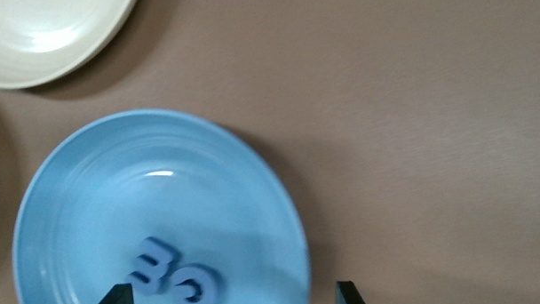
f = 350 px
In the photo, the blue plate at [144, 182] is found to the left of the gripper.
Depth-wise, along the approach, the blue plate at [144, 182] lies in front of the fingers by 76 mm.
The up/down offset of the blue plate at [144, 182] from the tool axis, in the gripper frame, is 37 mm up.
